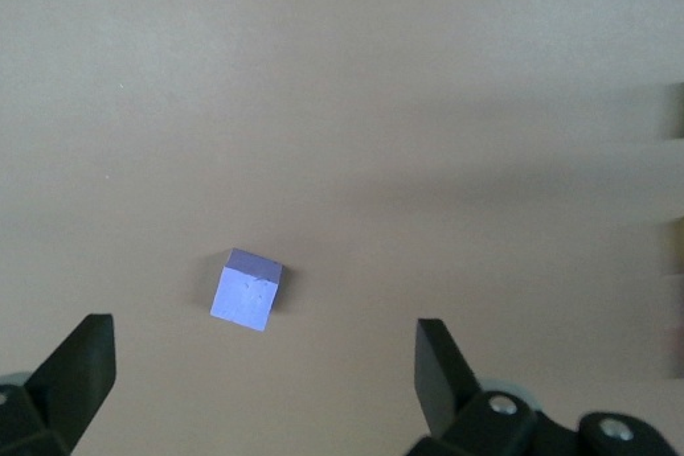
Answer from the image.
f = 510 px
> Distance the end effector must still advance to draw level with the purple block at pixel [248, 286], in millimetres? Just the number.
379
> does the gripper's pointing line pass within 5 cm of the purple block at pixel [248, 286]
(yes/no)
No
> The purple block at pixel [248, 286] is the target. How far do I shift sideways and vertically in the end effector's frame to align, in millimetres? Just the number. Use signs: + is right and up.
[-44, -116]
